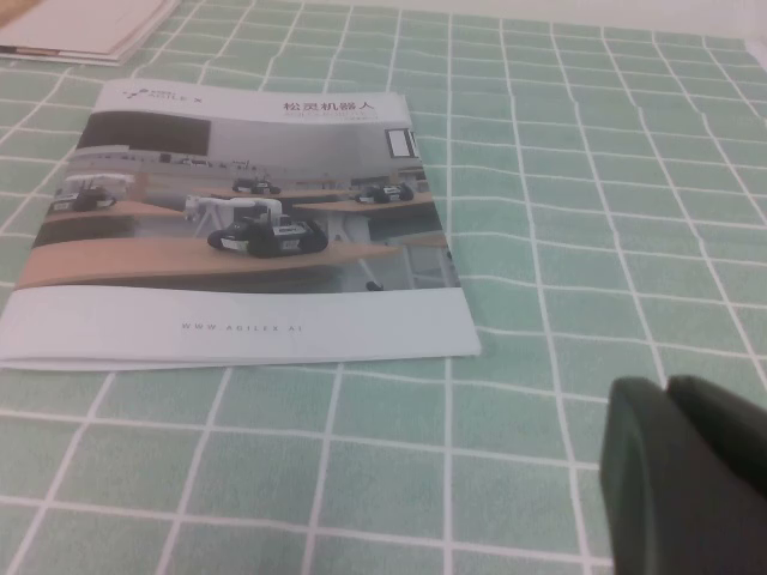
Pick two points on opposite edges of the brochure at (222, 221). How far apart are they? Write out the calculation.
Actual size: about 20.8 cm
Endpoints: (41, 227), (437, 215)
Apparent size = sqrt((437 - 41)^2 + (227 - 215)^2) = 396 px
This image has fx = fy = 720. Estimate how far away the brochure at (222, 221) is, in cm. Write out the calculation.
Depth = focal length * actual size / apparent size = 720 * 20.8 / 396 = 37.8 cm
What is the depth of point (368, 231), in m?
0.394
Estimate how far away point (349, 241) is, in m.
0.386
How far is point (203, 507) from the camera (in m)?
0.259
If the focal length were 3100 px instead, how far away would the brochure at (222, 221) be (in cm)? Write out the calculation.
Depth = focal length * actual size / apparent size = 3100 * 20.8 / 396 = 162.8 cm
